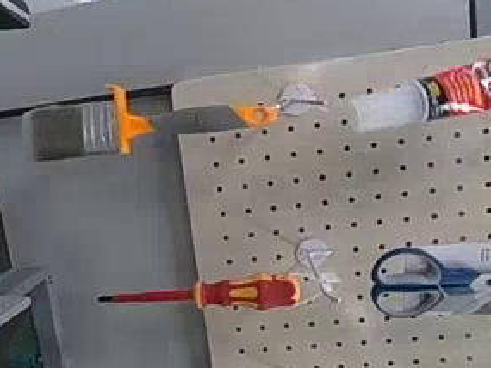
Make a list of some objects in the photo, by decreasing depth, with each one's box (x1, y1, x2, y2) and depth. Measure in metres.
white plastic hook: [295, 239, 341, 303]; 0.426 m
white plastic hook: [277, 83, 327, 115]; 0.403 m
red yellow screwdriver: [98, 273, 301, 310]; 0.347 m

